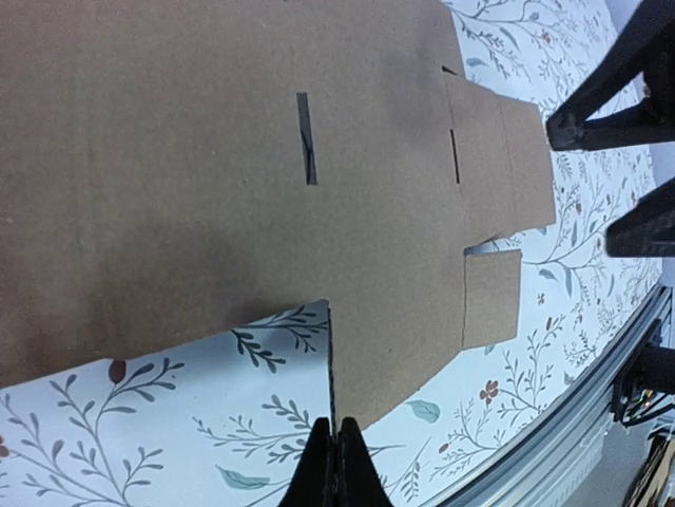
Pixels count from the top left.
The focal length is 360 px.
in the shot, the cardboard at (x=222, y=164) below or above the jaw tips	above
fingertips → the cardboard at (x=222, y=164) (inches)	3.2
